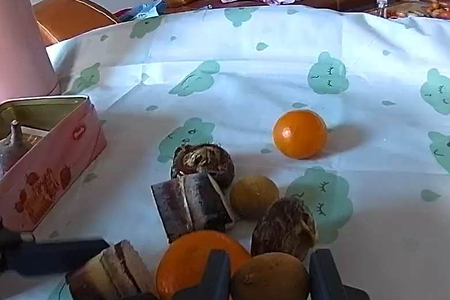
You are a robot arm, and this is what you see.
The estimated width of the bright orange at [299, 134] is 3.9 centimetres.
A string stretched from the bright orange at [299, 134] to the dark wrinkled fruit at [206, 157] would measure 6.7 centimetres.
